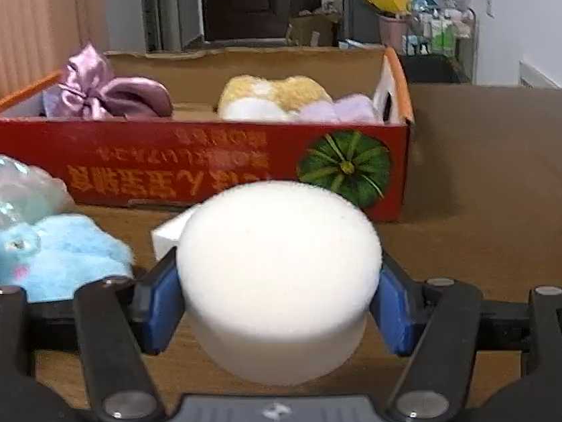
- Which horizontal direction must the blue plush toy at pixel <53, 253> itself travel to be centred in the picture?
= right
- So the gripper opens to 0.034m. Is the white round sponge at pixel <278, 274> narrow enough for it? (yes/no)
= No
- depth relative to the camera, the blue plush toy at pixel <53, 253> vs the white round sponge at pixel <278, 274>: farther or closer?
= farther
